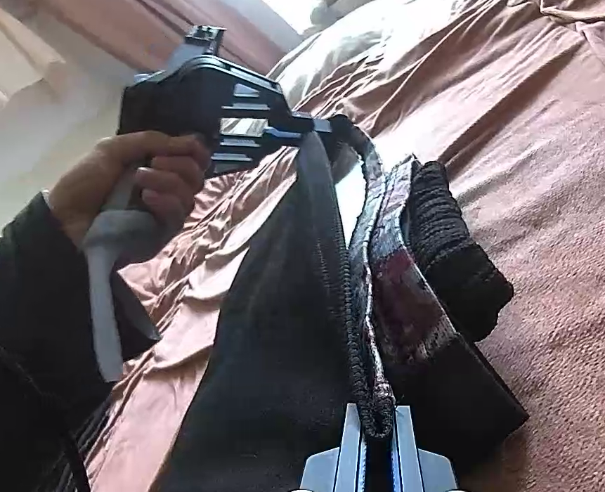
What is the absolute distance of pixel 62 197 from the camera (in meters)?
0.227

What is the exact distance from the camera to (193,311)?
0.685 metres

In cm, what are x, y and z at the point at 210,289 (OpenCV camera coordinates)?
(-14.5, 6.6, 67.3)

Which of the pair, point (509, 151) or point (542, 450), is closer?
point (542, 450)

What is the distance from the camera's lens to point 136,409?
0.557 metres

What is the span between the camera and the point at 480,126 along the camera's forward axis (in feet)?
1.052

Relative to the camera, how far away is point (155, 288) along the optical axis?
3.063 feet

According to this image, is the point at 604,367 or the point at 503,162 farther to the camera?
the point at 503,162

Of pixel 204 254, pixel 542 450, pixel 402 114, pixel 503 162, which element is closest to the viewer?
pixel 542 450

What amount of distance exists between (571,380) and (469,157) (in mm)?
217

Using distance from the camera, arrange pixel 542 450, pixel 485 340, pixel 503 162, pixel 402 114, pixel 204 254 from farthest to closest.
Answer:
pixel 204 254 > pixel 402 114 > pixel 503 162 > pixel 485 340 > pixel 542 450

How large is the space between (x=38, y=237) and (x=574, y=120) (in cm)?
32.9

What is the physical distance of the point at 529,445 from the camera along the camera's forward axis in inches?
4.98

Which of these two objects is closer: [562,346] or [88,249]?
[562,346]

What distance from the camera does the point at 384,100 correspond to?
557 millimetres

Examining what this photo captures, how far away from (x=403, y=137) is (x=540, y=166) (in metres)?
0.226

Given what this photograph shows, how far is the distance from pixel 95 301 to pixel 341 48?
0.812m

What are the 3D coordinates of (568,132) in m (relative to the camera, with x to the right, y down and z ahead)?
(0.163, -0.078, 0.234)

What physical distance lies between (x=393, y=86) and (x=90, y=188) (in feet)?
1.422

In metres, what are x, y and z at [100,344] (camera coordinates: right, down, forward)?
(-0.109, 0.048, 0.211)

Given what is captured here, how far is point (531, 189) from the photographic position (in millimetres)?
228

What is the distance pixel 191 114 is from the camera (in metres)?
0.240
